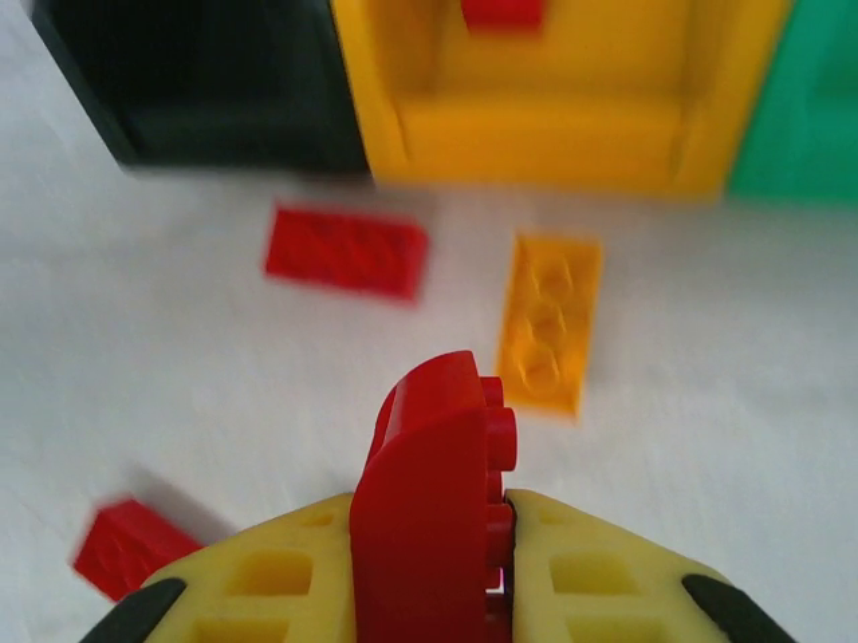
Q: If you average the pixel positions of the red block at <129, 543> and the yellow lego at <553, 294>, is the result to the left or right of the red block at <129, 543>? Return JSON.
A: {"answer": "right"}
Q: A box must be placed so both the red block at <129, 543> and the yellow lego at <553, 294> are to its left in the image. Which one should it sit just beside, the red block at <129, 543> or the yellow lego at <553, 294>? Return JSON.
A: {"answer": "the yellow lego"}
